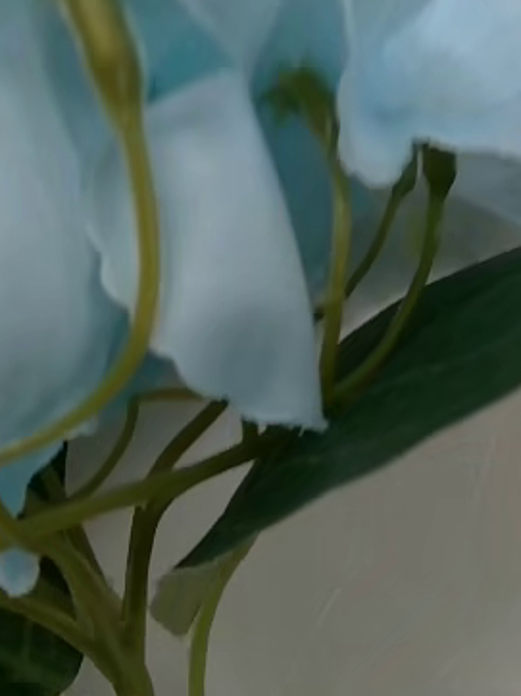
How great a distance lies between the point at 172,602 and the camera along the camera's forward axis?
0.113 m

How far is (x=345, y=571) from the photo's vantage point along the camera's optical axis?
11.3cm

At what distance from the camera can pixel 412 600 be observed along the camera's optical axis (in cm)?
11.2

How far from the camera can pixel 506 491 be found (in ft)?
0.369

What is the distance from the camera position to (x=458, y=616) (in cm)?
11.1

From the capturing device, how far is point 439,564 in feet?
0.368

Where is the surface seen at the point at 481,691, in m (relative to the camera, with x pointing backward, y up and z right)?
(-0.109, -0.053, 0.034)

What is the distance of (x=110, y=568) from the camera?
116 mm

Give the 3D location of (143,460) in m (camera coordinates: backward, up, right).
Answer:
(-0.117, -0.018, -0.018)

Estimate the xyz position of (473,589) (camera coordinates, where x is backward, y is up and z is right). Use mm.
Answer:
(-111, -37, 33)

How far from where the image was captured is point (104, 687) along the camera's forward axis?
0.114 meters

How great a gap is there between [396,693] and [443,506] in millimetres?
30

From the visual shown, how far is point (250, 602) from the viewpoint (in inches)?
4.49
